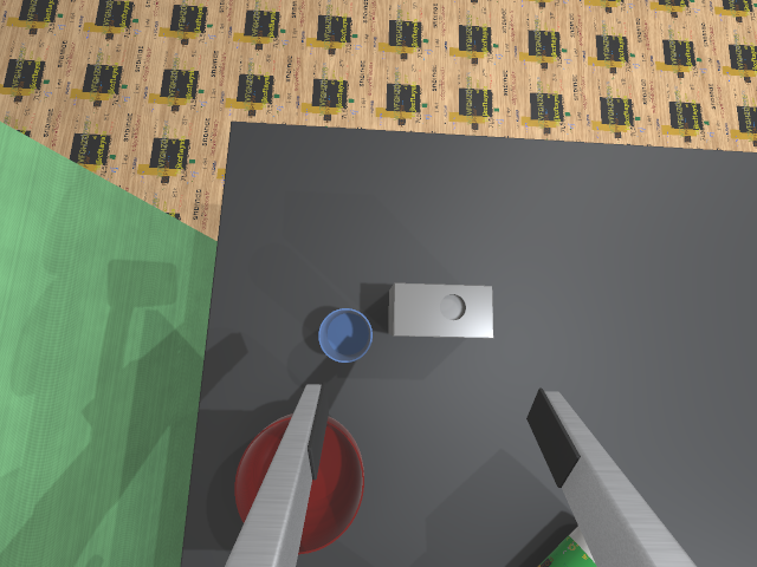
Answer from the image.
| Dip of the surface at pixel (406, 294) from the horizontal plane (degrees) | 0 |
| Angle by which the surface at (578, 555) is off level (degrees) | 76 |
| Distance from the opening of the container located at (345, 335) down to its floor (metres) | 0.028 |
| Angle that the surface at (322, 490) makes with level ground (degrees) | 1 |
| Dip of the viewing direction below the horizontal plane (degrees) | 82 |
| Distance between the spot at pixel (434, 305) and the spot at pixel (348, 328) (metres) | 0.076 |
